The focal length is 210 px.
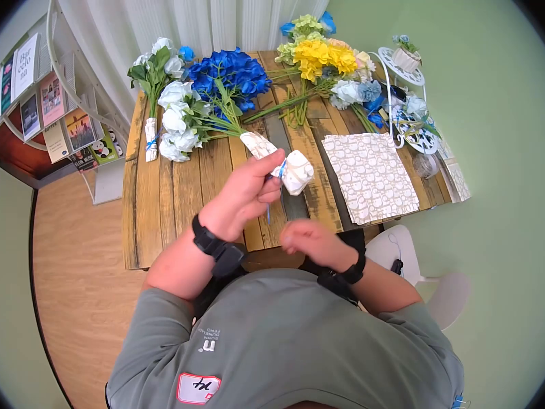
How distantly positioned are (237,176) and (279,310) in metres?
0.220

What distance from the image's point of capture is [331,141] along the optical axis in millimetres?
592

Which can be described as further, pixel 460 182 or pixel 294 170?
pixel 460 182

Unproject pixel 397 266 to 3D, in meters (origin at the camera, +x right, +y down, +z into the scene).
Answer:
(0.562, 0.273, 0.791)

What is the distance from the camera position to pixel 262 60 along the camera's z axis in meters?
0.714

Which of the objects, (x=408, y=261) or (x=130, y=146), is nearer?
(x=130, y=146)

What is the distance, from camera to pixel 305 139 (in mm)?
591

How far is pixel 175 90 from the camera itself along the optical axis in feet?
1.318

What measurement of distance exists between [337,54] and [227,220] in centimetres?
56.1

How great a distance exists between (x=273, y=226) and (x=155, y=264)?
28.3 cm

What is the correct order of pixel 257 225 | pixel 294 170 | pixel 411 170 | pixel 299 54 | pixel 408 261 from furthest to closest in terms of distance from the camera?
pixel 408 261
pixel 411 170
pixel 299 54
pixel 257 225
pixel 294 170

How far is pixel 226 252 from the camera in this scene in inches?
12.70

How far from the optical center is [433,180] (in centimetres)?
59.9

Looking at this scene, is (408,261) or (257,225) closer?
(257,225)

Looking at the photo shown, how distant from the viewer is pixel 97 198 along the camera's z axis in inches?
43.97

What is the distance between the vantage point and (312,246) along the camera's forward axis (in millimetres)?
358

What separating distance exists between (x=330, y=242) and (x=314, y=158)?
0.289 m

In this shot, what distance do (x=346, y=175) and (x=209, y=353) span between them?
1.740 ft

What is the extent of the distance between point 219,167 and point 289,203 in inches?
8.10

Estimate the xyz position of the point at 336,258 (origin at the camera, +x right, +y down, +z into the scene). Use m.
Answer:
(0.116, 0.097, 0.360)

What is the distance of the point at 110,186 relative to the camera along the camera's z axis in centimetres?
117.4

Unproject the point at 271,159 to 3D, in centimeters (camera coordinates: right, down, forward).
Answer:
(-0.2, -7.0, 32.5)

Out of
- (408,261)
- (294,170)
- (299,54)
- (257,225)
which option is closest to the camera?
(294,170)
